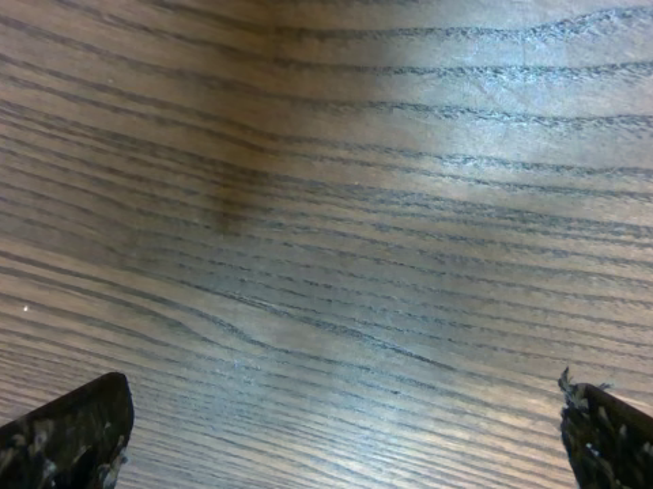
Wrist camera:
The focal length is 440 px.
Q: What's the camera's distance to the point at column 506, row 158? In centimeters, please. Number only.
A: 11.4
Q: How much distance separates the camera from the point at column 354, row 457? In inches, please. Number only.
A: 6.1
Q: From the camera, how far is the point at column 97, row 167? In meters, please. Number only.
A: 0.126
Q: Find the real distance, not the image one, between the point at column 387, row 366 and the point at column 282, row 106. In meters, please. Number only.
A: 0.085
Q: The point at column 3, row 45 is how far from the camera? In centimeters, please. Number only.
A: 11.7
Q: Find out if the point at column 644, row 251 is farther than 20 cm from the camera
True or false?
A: false
